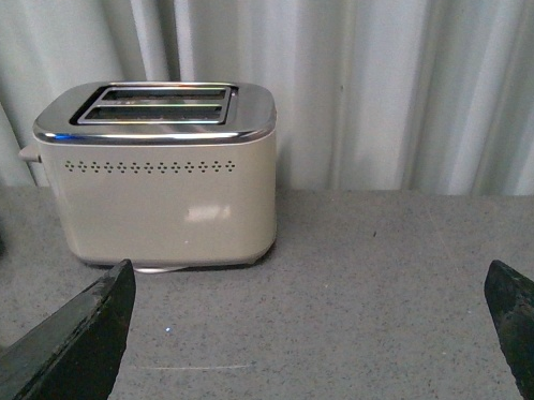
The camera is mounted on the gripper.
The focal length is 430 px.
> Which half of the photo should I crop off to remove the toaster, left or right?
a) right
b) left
b) left
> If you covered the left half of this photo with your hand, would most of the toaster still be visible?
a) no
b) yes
a) no
